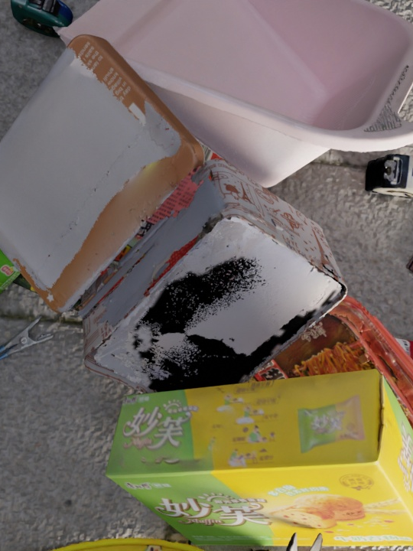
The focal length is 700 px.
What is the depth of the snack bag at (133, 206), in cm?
63.4
